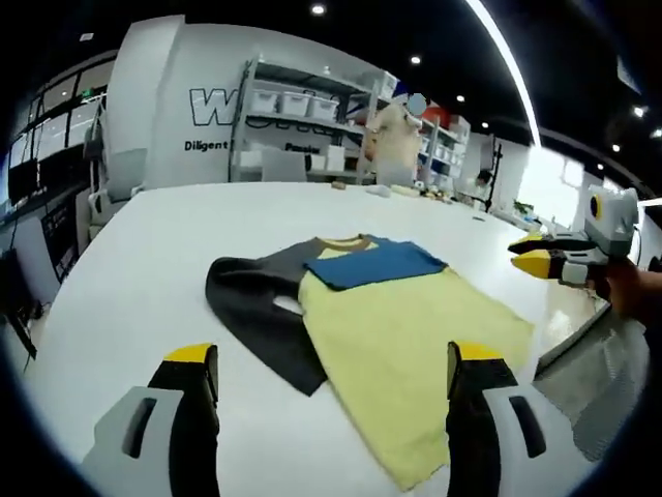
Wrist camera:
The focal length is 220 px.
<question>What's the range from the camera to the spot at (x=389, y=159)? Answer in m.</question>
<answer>about 1.607 metres</answer>
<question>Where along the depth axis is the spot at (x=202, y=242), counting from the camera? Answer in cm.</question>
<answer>about 38.1 centimetres</answer>
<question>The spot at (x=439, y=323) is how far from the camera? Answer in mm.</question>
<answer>about 275 millimetres</answer>
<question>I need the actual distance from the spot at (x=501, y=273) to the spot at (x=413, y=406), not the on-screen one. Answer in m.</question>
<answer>about 0.490 metres</answer>
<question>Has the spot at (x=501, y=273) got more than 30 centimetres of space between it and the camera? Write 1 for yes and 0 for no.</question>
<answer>1</answer>
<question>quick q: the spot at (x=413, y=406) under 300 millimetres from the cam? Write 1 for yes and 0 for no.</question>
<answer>1</answer>
